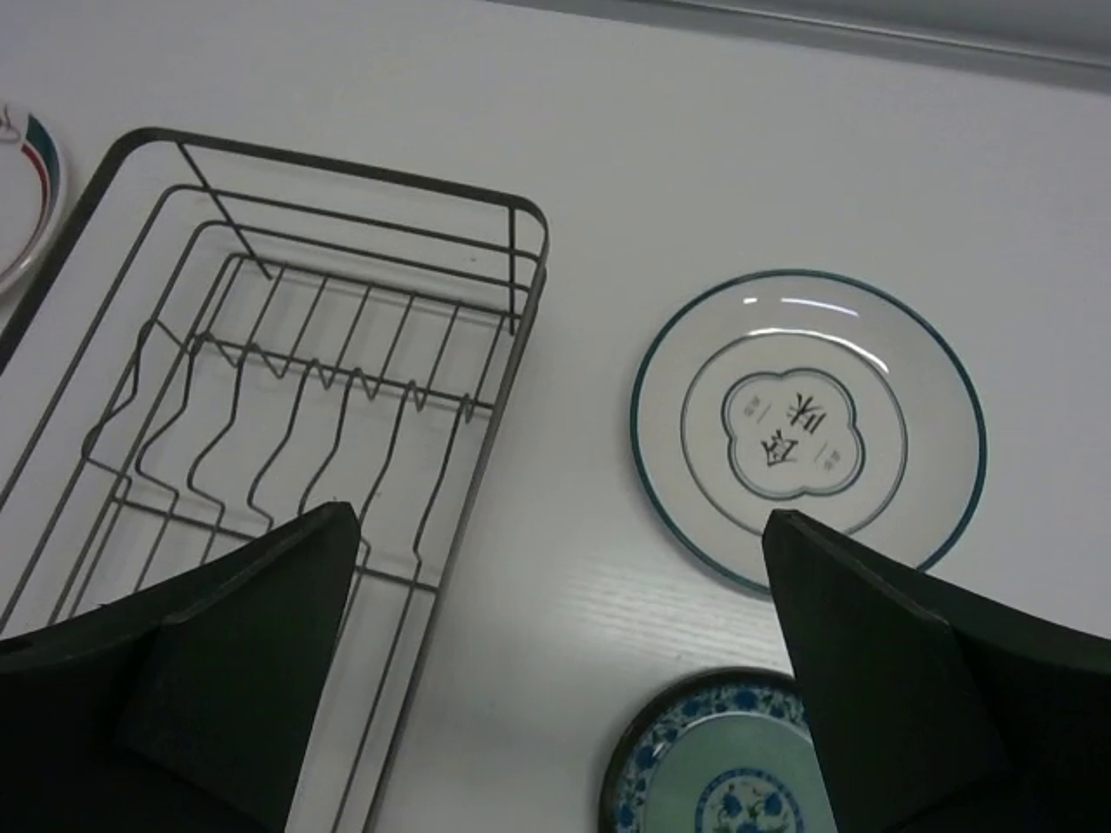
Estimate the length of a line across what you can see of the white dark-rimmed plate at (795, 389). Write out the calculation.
Real size ~ 20.9 cm
Edges: (635, 447), (977, 402)
Size in the image = sqrt((977 - 635)**2 + (447 - 402)**2) = 345 px
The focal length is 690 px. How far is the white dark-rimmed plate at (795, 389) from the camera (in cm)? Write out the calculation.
Depth = focal length * real size / size in the image = 690 * 20.9 / 345 = 41.8 cm
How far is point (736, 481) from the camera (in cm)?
40.0
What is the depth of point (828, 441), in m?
0.405
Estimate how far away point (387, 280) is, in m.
0.458
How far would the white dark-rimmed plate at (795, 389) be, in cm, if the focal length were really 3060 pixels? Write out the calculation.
Depth = focal length * real size / size in the image = 3060 * 20.9 / 345 = 185.4 cm
